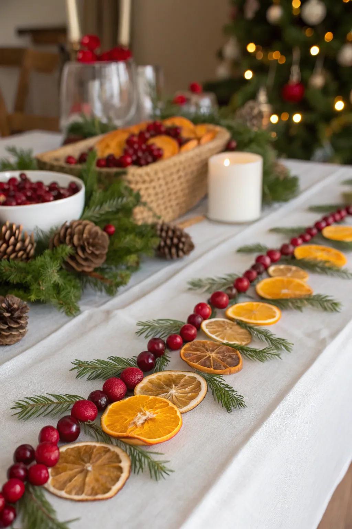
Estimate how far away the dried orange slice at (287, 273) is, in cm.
77.0
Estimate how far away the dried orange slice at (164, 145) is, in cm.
100.3
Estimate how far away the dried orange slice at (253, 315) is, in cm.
64.9
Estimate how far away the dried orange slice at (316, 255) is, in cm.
82.2
